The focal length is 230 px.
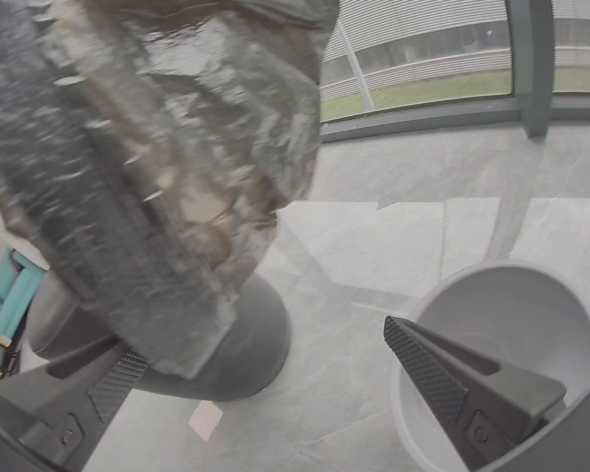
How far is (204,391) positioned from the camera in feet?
1.25

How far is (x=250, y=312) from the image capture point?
374 millimetres

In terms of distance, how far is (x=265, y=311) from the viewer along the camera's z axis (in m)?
0.41

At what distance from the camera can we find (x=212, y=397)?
42.0 centimetres
